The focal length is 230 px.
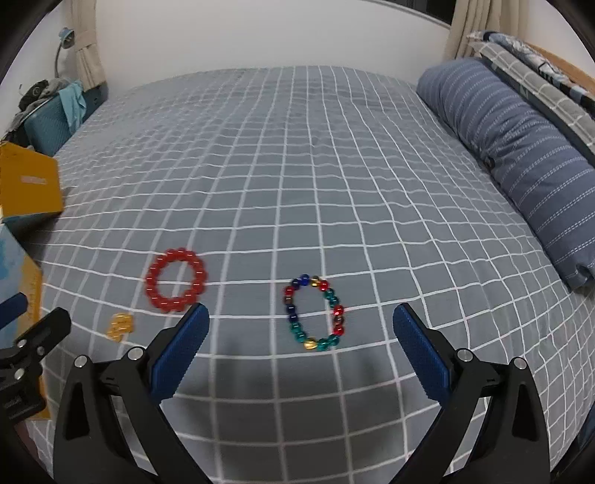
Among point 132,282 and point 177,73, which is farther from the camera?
point 177,73

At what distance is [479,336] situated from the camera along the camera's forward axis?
0.572ft

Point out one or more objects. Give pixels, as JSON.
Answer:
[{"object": "multicoloured bracelet", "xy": [315, 314]}, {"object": "red bracelet", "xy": [176, 280]}, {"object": "striped blue pillow", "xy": [520, 156]}, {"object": "blue case", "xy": [56, 118]}]

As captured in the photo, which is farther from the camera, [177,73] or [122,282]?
[177,73]

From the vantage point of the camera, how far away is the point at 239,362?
0.16m

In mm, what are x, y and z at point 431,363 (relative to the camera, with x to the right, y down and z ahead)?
(47, 45, 67)

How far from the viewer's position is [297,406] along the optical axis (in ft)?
0.46

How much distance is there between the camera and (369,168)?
0.38m

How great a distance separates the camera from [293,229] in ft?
0.85

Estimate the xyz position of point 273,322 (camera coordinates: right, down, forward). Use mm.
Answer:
(-26, 68, 186)

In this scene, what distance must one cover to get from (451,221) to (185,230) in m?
0.37

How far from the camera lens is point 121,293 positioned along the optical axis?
0.605 feet

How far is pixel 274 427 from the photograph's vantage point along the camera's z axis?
0.416 feet

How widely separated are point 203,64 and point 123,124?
0.44 metres

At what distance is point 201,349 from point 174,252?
0.370 ft

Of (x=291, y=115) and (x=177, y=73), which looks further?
(x=177, y=73)

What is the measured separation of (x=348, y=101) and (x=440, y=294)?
0.63 meters

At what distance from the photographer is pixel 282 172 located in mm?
344
